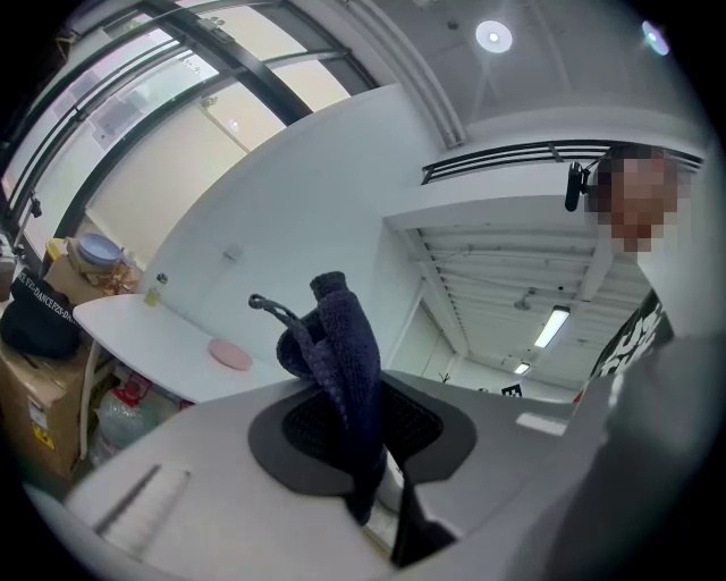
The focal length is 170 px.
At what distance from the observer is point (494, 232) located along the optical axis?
139.9cm

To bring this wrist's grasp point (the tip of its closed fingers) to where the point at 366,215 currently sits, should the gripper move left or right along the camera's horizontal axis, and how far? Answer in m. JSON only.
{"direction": "right", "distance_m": 0.084}

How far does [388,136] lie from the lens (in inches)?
65.14

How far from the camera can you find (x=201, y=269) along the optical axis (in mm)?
798

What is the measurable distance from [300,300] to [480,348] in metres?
4.894

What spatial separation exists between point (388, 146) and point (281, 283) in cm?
194.0

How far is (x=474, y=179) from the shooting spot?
1.129 m

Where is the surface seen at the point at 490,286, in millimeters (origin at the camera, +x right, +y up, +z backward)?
(1825, 26, -2004)

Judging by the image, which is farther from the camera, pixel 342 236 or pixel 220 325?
pixel 342 236

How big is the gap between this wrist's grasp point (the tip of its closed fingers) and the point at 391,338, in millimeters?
2080

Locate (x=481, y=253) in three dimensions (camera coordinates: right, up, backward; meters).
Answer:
(1.400, 0.394, -1.668)

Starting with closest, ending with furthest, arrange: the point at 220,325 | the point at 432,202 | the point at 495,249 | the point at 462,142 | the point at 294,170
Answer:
the point at 220,325 → the point at 294,170 → the point at 432,202 → the point at 495,249 → the point at 462,142

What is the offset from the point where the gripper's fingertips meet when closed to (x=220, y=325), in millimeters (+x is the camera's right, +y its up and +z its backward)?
(-863, -177, -784)

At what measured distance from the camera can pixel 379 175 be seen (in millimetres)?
1625

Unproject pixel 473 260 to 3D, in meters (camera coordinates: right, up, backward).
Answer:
(1.415, 0.342, -1.840)

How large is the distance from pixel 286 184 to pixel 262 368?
1.239 metres

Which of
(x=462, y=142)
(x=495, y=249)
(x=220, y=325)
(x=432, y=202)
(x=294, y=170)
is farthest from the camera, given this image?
(x=462, y=142)

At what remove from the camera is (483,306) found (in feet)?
8.066

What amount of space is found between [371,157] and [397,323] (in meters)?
1.945

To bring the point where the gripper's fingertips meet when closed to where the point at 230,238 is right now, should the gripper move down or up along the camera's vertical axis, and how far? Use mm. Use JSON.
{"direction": "up", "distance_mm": 358}

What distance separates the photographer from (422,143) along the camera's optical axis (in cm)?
213.8

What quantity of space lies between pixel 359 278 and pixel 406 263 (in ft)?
2.629

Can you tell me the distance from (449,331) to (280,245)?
3.811 metres

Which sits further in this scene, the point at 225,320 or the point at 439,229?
the point at 439,229

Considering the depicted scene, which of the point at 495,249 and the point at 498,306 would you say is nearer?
the point at 495,249

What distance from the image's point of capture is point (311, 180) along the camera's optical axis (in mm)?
1178

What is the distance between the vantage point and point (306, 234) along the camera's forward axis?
1219 millimetres
